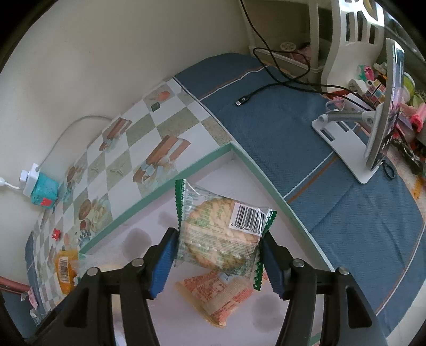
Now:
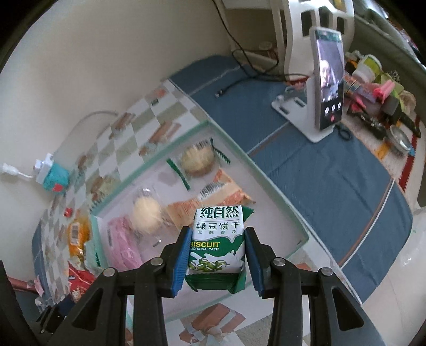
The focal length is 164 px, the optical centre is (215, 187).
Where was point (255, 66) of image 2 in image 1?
[283, 69]
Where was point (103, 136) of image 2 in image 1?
[94, 146]
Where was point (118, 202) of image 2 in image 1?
[109, 241]
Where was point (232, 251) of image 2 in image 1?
out of view
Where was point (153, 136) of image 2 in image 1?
[152, 154]
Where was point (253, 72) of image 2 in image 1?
[282, 77]
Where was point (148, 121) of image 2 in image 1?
[146, 132]
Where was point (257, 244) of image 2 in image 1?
on the gripper
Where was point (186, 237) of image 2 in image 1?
on the gripper
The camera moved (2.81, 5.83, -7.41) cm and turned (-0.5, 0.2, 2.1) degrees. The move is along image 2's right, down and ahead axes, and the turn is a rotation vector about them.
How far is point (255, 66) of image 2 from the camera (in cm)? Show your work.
Match in image 1: (283, 69)
Lens distortion: too large to triangulate
Depth ≈ 33.4 cm
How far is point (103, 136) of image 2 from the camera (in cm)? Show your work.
Match in image 1: (94, 146)
Lens distortion: too large to triangulate
Depth ≈ 39.1 cm
